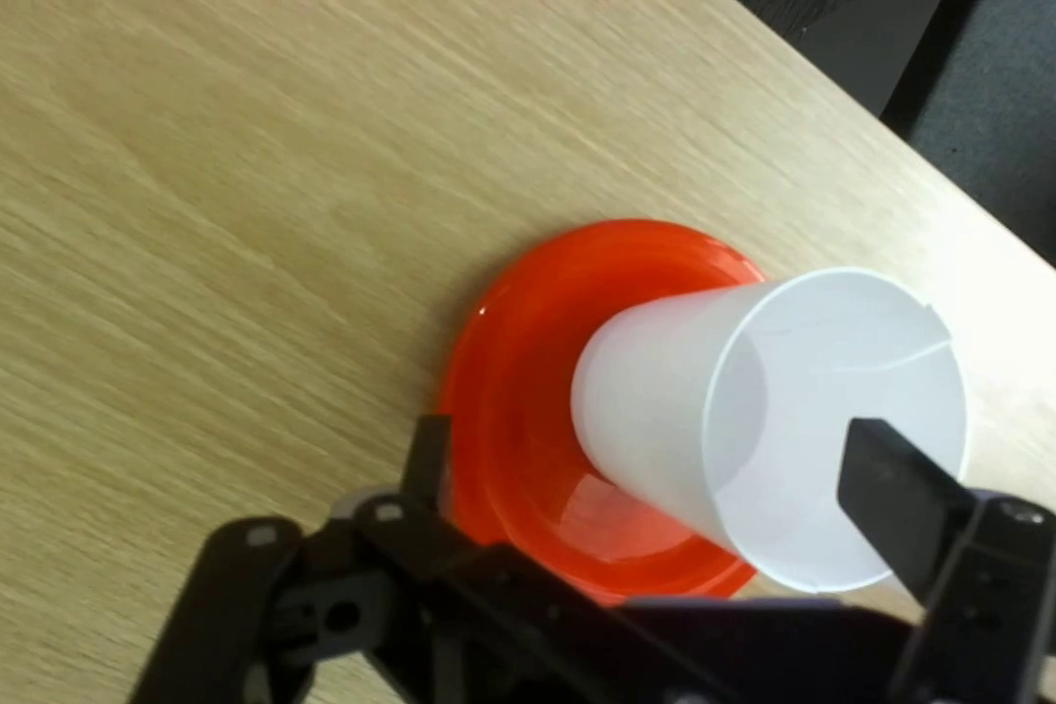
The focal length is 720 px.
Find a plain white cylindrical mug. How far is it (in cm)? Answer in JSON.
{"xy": [772, 355], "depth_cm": 22.6}
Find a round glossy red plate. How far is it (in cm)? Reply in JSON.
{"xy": [533, 500], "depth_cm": 22.1}
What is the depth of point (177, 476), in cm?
20.1
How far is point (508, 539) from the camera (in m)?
0.217
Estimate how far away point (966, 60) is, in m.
0.460
